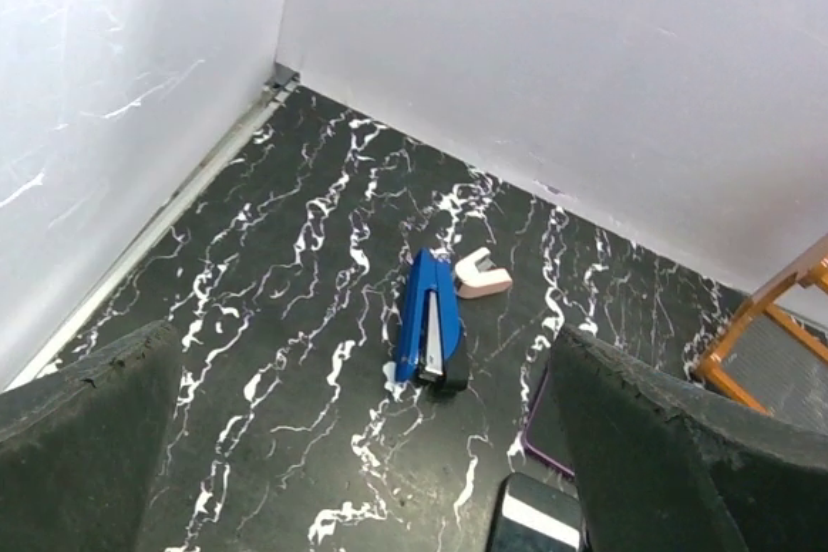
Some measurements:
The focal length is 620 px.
Right or left: which way to slide the gripper toward the bare dark phone at pixel (x=537, y=547)? Right.
how far ahead along the gripper direction is the bare dark phone at pixel (x=537, y=547)
A rough figure will do. Write numbers in words. Fifty-seven millimetres.
